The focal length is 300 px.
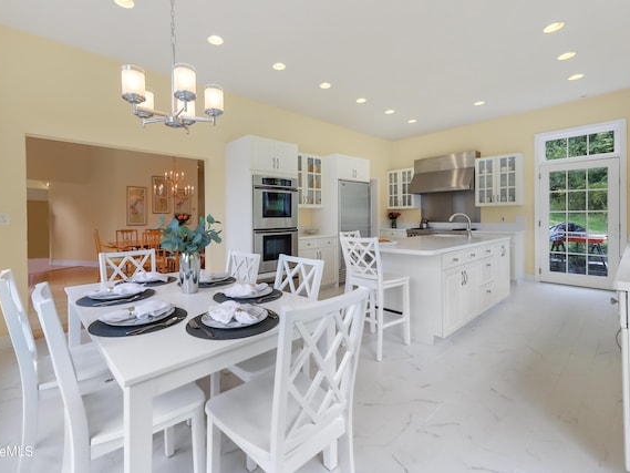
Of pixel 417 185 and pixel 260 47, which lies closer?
pixel 260 47

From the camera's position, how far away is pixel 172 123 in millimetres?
2062

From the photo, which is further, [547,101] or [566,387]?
[547,101]

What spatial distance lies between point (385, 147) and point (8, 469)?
23.3 feet

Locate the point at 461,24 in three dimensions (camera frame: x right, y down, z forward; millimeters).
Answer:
(1328, -1937, 2842)

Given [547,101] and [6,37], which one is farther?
[547,101]

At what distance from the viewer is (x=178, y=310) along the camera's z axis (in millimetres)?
1486

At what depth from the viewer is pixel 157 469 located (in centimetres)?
142

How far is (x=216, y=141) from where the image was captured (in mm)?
4115

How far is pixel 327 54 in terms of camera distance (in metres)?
3.29

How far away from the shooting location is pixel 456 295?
291 centimetres

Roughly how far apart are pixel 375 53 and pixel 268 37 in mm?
1164

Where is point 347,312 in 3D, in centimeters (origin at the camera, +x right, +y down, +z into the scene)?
(12, 29, 116)

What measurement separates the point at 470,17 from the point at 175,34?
2703 mm

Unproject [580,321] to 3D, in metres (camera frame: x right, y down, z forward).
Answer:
(2.87, 0.93, 3.42)

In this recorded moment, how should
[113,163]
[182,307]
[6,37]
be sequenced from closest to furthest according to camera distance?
[182,307] < [6,37] < [113,163]

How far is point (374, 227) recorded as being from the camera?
580 cm

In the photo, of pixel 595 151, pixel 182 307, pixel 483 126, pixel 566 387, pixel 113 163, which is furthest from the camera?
pixel 113 163

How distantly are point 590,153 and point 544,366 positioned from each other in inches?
160

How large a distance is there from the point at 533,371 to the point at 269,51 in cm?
375

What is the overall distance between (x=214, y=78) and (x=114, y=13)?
130 cm

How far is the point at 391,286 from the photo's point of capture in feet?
8.83

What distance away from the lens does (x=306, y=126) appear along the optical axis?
17.4 ft
